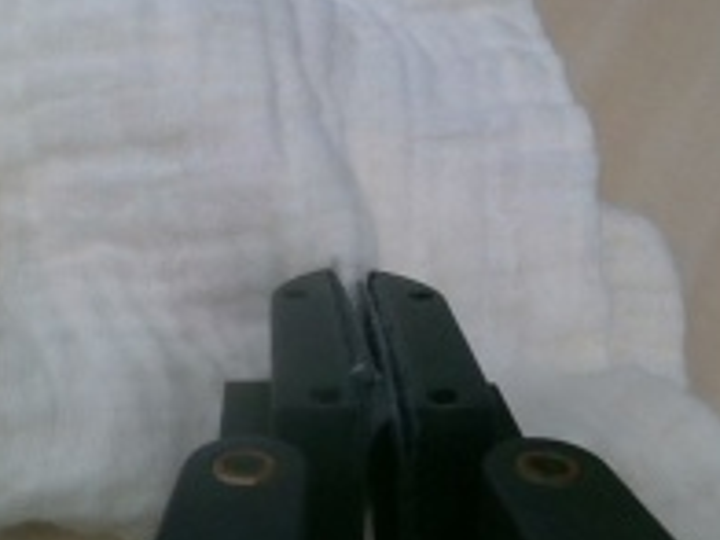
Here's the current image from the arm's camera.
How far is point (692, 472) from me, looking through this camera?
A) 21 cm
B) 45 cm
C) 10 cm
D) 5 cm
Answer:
C
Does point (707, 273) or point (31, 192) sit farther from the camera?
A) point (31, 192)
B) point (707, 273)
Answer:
B
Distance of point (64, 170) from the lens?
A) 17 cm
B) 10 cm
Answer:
B
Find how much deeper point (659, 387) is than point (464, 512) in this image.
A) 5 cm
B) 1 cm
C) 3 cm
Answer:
C
